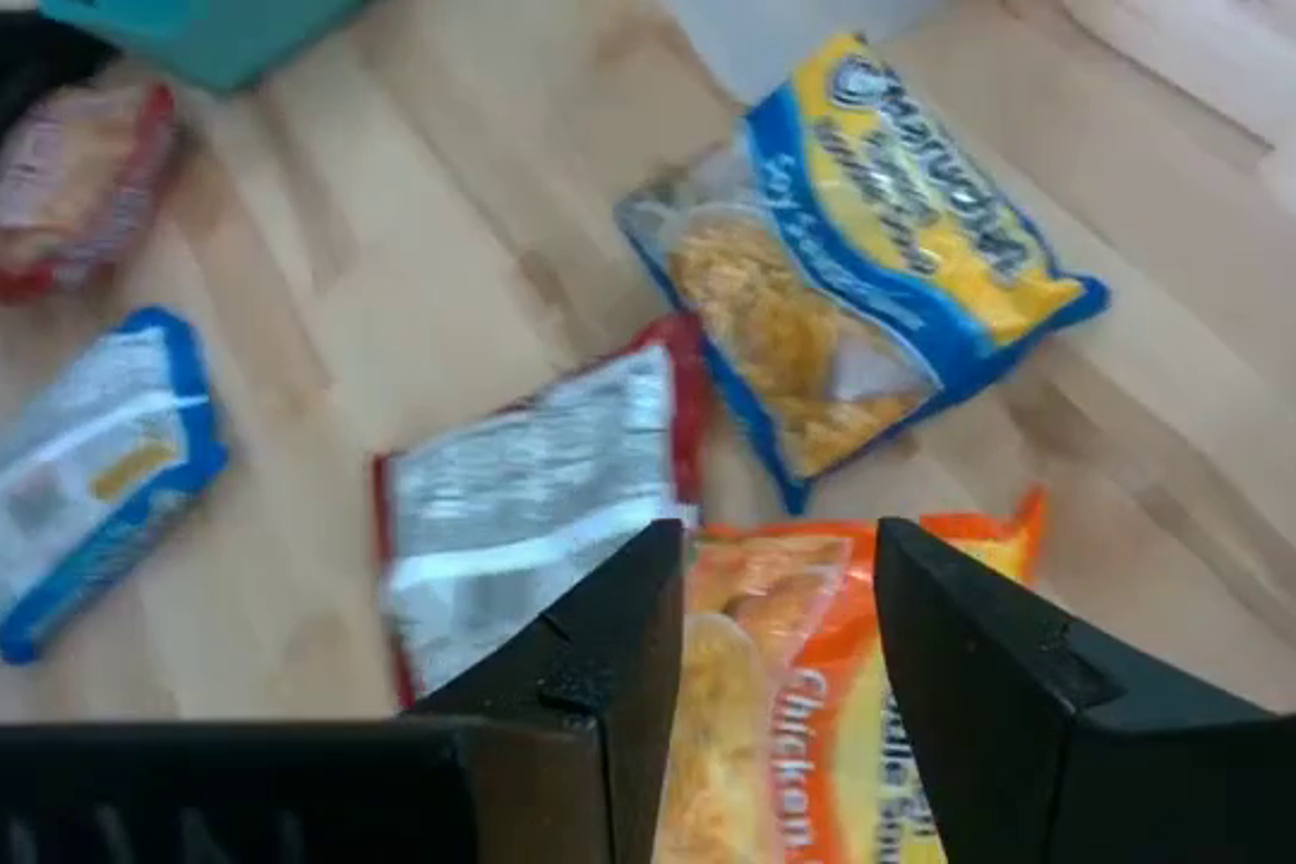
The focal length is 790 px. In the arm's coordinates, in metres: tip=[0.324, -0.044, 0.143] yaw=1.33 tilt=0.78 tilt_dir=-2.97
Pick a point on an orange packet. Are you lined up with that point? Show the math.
Orange packet: at (798, 718)
Spot straight below the gripper: (934, 638)
Error right in the picture ≈ -0.031 m
Error up in the picture ≈ -0.023 m
Picture right, in the arm's axes = (cos(yaw), sin(yaw)) = (cos(1.33), sin(1.33)) = (0.238, 0.971)
Picture up, in the arm's axes = (-sin(yaw), cos(yaw)) = (-0.971, 0.238)
Move = error right × picture right + error up × picture up = -0.031 × (0.238, 0.971) + (-0.023) × (-0.971, 0.238) = (0.015, -0.036) m
Goal = tip + move = (0.324, -0.044) + (0.015, -0.036) = (0.339, -0.080) m
Distance to move = √(0.015² + (-0.036)²) = 0.039 m
Lined up (within 0.02 m)? 0.039 ≥ 0.02, so no
